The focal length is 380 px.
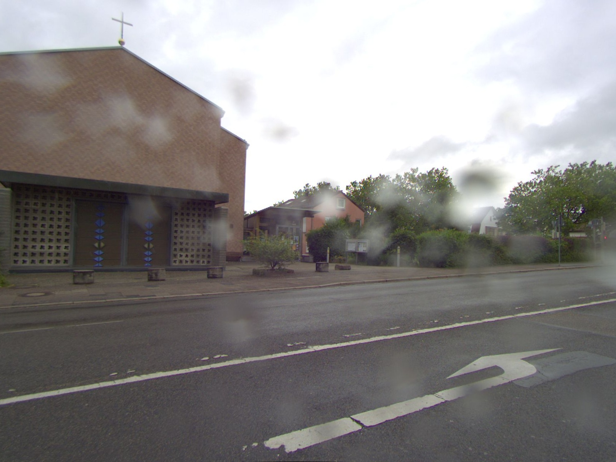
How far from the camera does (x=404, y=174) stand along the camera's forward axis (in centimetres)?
6679

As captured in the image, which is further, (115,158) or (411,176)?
(411,176)

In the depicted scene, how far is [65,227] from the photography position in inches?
668

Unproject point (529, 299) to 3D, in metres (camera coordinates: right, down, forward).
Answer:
(5.10, 1.52, 8.83)

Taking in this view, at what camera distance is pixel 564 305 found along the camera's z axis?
820 cm

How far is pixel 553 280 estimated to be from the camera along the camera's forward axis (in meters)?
13.7

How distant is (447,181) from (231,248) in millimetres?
49113

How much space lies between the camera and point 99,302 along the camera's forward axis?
907 centimetres

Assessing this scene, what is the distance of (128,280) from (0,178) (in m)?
7.58

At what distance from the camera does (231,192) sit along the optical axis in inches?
1104

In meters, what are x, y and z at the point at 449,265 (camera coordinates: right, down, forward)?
(7.88, 1.85, 21.29)

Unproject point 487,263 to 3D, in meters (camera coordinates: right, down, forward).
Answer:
(10.86, 1.87, 23.17)

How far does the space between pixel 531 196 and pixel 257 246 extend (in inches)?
1856

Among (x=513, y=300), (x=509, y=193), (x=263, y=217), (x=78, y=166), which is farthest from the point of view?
(x=509, y=193)

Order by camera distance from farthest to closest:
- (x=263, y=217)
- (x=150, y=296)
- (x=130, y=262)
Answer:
(x=263, y=217) > (x=130, y=262) > (x=150, y=296)

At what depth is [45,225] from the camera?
16.5 m

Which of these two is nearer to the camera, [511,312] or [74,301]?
[511,312]

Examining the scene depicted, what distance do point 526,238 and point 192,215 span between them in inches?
869

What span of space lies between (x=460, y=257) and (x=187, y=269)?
595 inches

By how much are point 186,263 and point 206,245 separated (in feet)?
4.57

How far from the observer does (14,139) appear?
1883 cm

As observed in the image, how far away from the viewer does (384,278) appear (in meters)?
14.7
